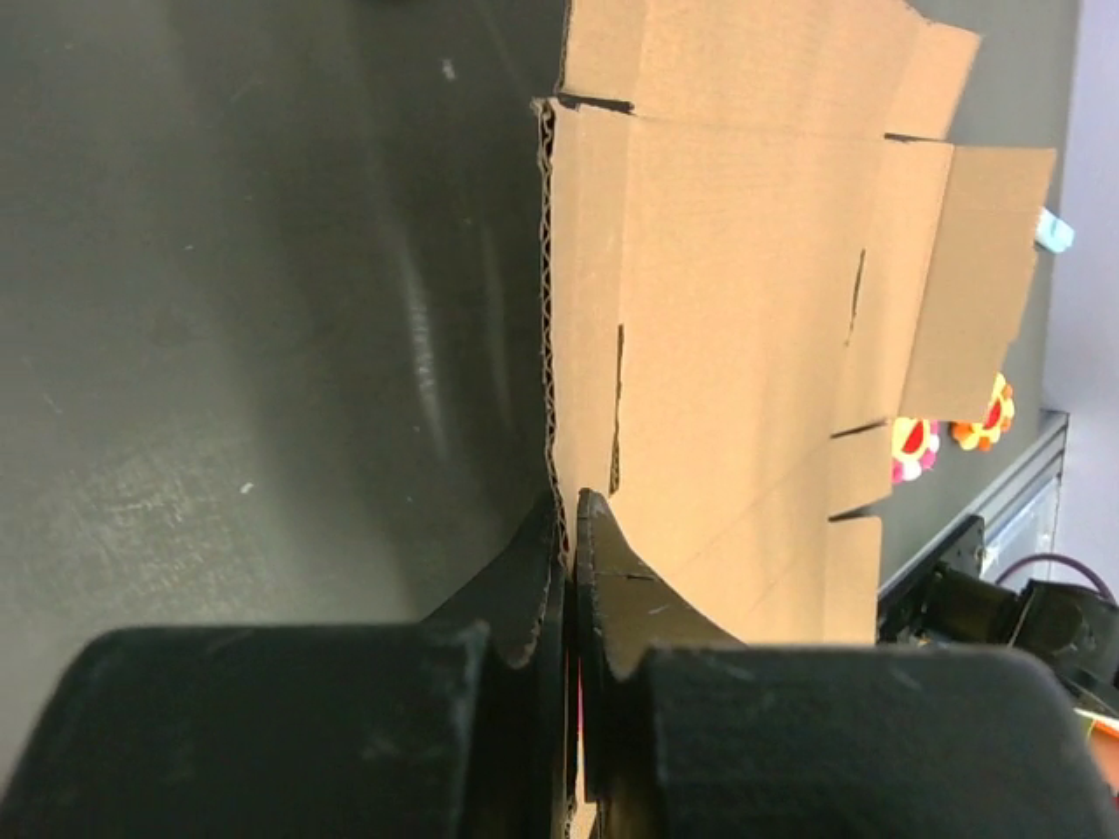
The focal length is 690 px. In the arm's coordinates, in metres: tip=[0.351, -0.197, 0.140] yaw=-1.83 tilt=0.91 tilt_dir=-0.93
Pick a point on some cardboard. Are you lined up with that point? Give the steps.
Cardboard: at (782, 270)
Going straight down, the gripper lands at: (360, 418)
Offset right in the image ~ 0.201 m
Offset up in the image ~ 0.052 m
Image right, in the arm's axes = (cos(yaw), sin(yaw)) = (cos(-1.83), sin(-1.83)) = (-0.256, -0.967)
Image up, in the arm's axes = (-sin(yaw), cos(yaw)) = (0.967, -0.256)
Move = offset right * image right + offset up * image up = 0.201 * (-0.256, -0.967) + 0.052 * (0.967, -0.256) = (-0.001, -0.208) m
New position = tip + move = (0.351, -0.197) + (-0.001, -0.208) = (0.350, -0.405) m
Distance to move = sqrt((-0.001)**2 + (-0.208)**2) = 0.208 m
Lined up (within 0.02 m)? 0.208 >= 0.02, so no
